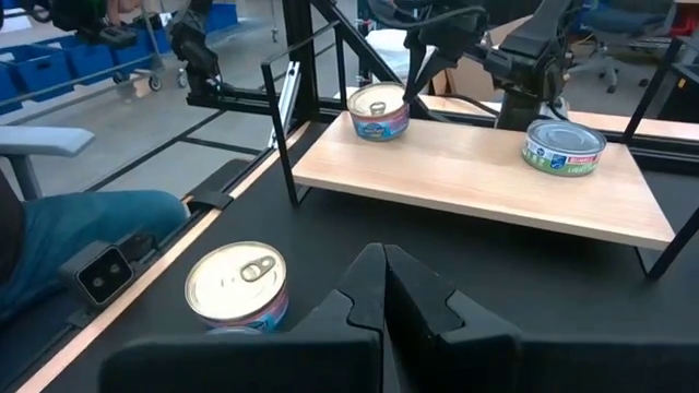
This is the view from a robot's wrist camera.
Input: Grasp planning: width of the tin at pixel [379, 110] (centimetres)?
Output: about 7.6 cm
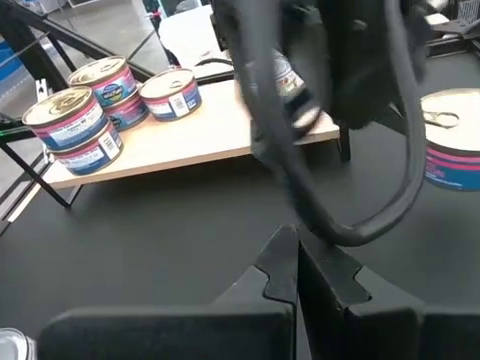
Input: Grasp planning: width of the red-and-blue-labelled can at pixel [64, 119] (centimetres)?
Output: about 7.6 cm
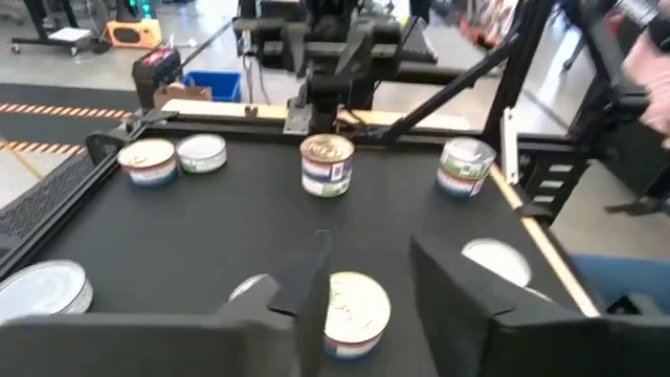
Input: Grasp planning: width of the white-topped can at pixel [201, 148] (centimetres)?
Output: about 8.3 cm
